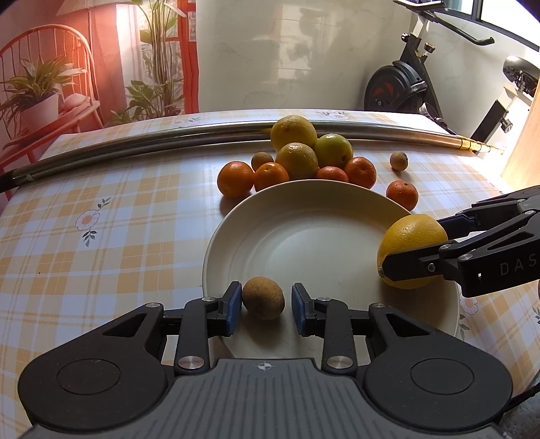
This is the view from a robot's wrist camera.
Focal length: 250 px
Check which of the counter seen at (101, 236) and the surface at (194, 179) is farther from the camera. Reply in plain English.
The farther one is the surface at (194, 179).
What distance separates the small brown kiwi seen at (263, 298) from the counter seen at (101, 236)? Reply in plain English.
Around 0.174 m, point to point.
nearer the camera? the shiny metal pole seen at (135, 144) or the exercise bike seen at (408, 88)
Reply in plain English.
The shiny metal pole sits closer.
